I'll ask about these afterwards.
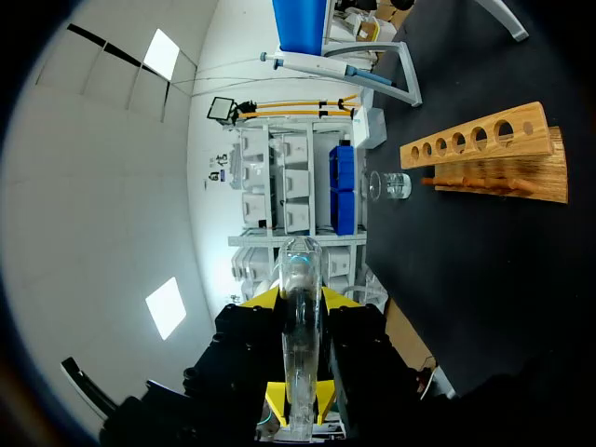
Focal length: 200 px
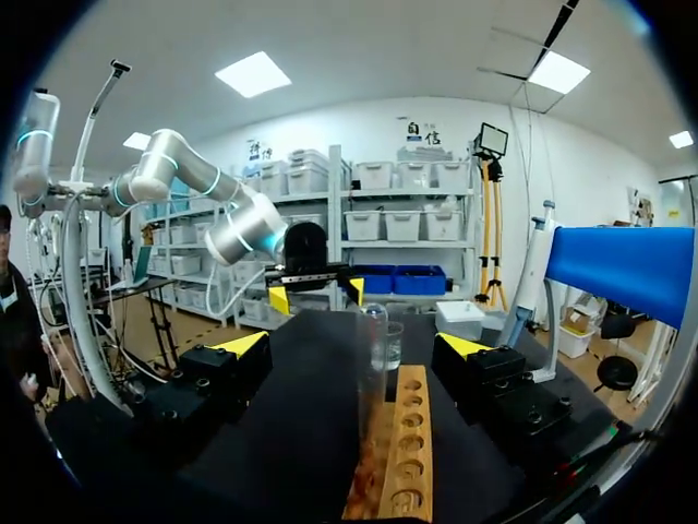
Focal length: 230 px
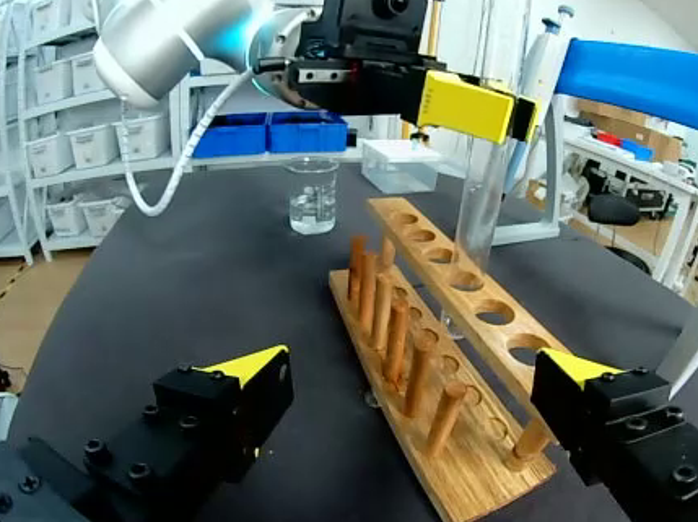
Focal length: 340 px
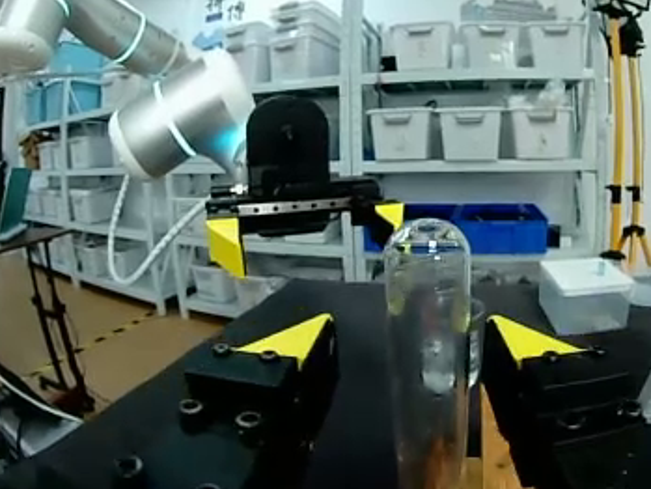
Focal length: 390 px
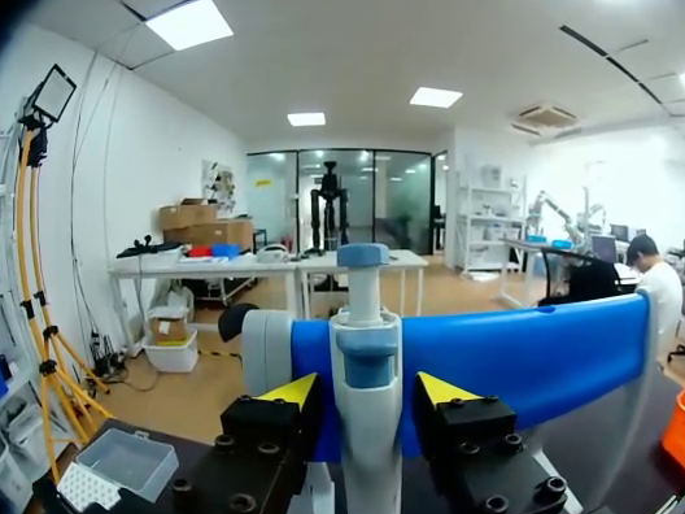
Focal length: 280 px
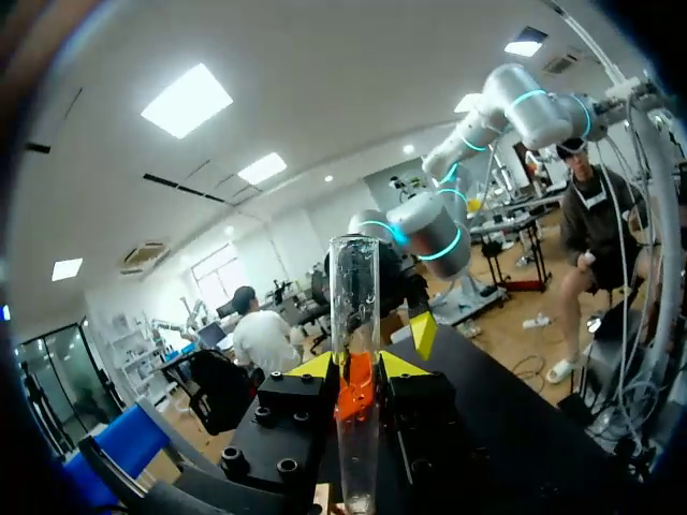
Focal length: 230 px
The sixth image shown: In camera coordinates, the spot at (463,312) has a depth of 2.01 m.
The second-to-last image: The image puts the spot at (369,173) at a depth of 5.55 m.
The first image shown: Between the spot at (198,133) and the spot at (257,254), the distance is 1.83 m.
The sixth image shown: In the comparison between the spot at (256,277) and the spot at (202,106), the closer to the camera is the spot at (202,106).
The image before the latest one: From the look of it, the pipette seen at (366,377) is 0.08 m from the camera.
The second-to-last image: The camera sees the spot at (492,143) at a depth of 4.02 m.
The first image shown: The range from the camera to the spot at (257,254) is 2.13 m.
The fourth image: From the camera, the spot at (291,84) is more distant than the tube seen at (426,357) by 1.78 m.
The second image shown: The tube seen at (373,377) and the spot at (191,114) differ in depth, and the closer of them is the tube seen at (373,377).
